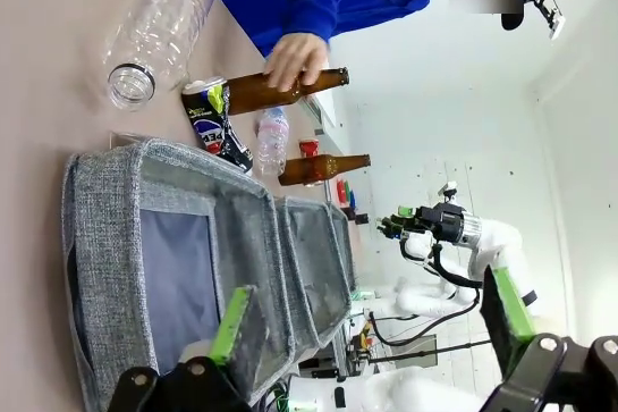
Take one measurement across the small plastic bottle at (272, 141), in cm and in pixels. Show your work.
True size ≈ 5.3 cm
Endpoints: (257, 141), (287, 141)
Apparent size = 287 − 257 = 30 px
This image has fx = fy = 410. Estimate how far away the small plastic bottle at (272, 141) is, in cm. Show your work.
Depth = focal length × true size / apparent size = 410 × 5.3 / 30 = 72.4 cm
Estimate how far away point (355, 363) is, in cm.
213.6
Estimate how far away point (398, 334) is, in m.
2.385
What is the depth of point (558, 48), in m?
2.794
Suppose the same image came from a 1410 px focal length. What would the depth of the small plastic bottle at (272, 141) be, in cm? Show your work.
Depth = focal length × true size / apparent size = 1410 × 5.3 / 30 = 249.1 cm
